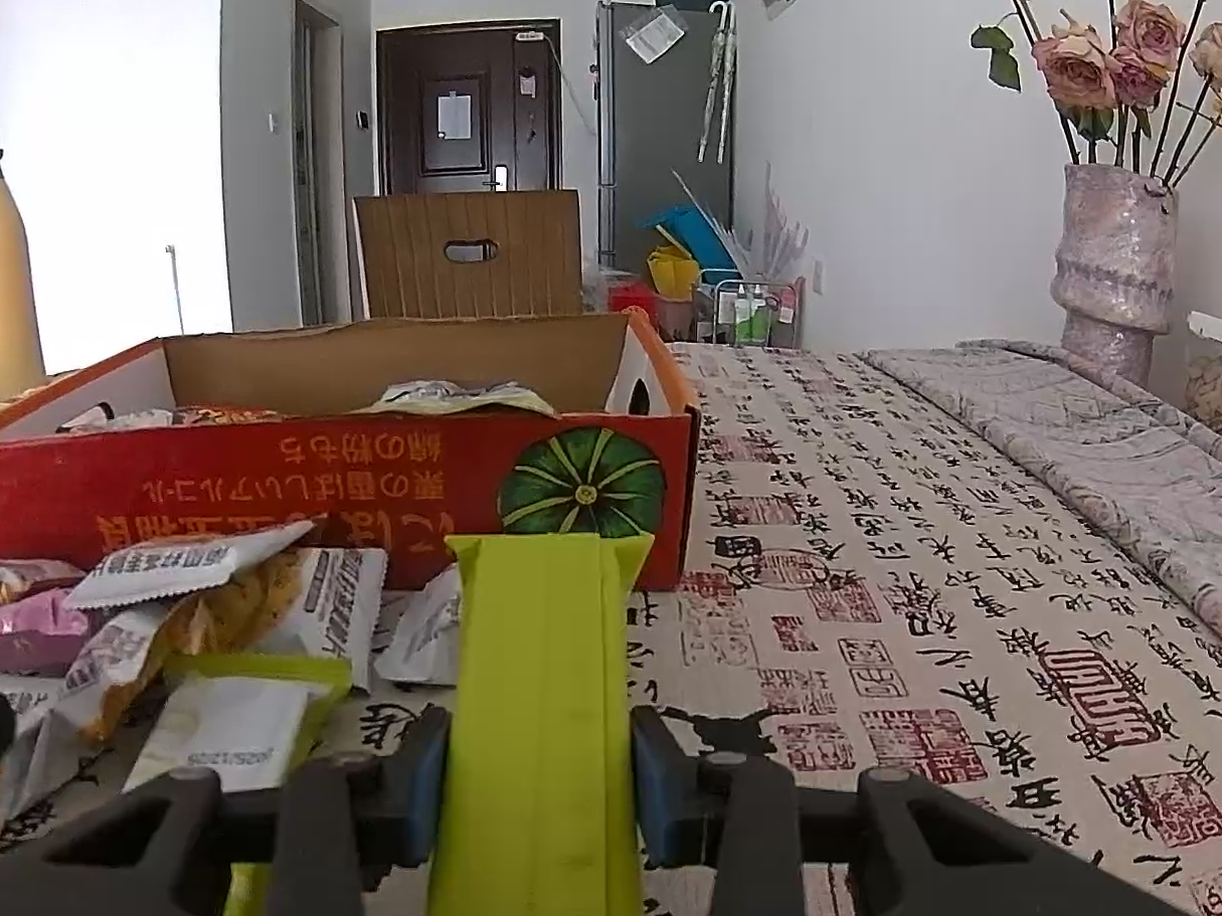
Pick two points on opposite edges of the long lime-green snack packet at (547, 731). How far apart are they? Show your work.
Real size ≈ 3.2 cm
Endpoints: (451, 730), (630, 733)
Size in pixels = √((630 − 451)² + (733 − 730)²) = 179 px
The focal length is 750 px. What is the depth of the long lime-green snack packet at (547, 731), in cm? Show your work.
Distance from the camera = focal length × real size ÷ size in pixels = 750 × 3.2 ÷ 179 = 13.4 cm
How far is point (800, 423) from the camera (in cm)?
48.6
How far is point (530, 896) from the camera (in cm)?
10.2
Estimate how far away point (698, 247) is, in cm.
254.9
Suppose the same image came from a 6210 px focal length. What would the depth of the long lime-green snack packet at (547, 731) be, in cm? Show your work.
Distance from the camera = focal length × real size ÷ size in pixels = 6210 × 3.2 ÷ 179 = 111.0 cm
